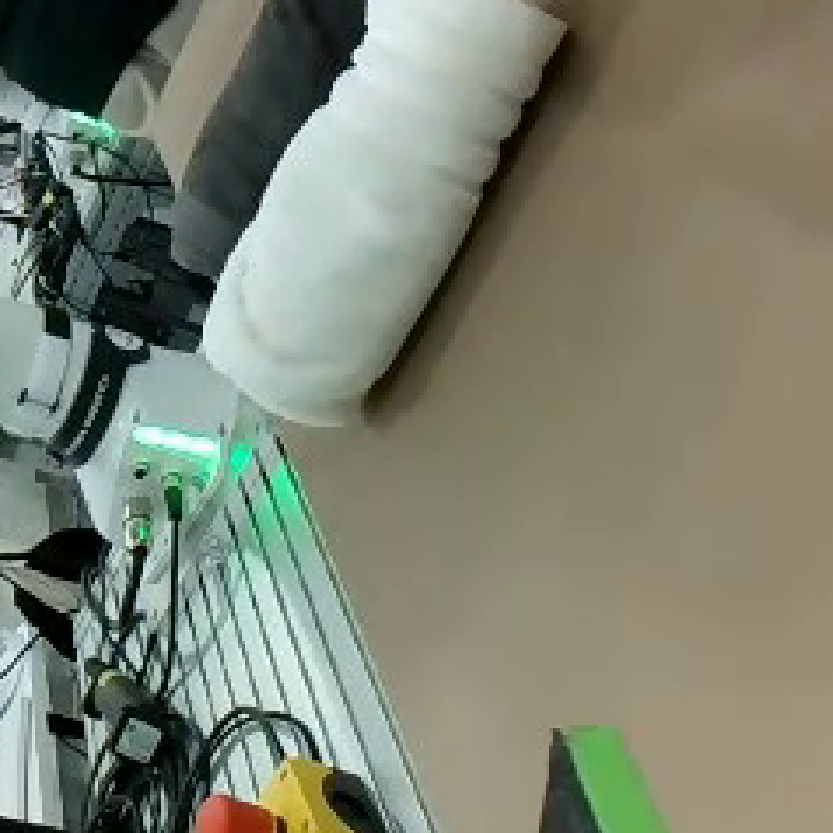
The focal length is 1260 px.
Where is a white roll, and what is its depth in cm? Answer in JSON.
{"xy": [365, 208], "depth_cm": 51.1}
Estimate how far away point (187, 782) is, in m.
0.972
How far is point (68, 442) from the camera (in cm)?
111.8
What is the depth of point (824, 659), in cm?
29.9
